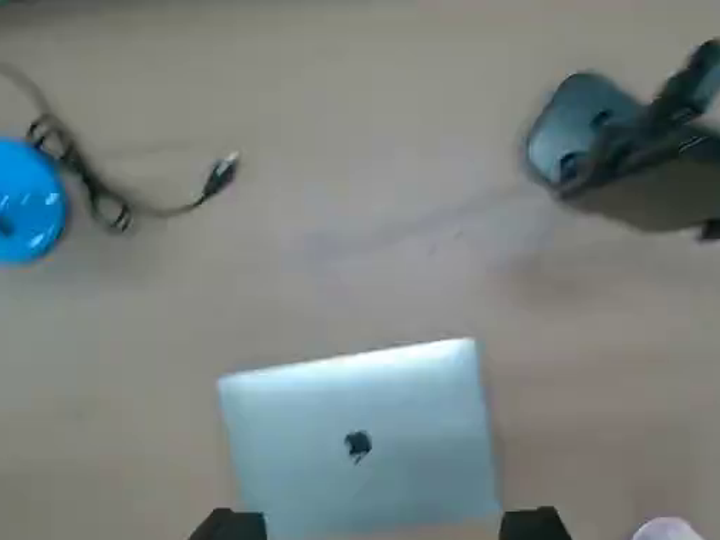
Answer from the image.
Determine the physical width of the silver laptop at (365, 441).
[a] 21 cm
[b] 10 cm

a

what length is the silver laptop at (365, 441)
[a] 30 cm
[b] 16 cm
[c] 58 cm
[d] 113 cm

a

